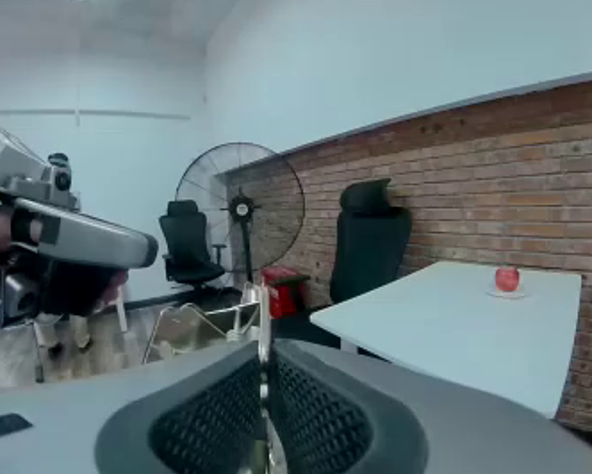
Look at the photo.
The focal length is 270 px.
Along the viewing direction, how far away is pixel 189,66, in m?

2.730 m

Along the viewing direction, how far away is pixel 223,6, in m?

2.147 m

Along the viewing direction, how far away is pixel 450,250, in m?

1.202 m

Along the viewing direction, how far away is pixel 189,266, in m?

2.605 m

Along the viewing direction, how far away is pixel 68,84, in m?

1.981 m

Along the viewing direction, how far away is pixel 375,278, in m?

1.316 m

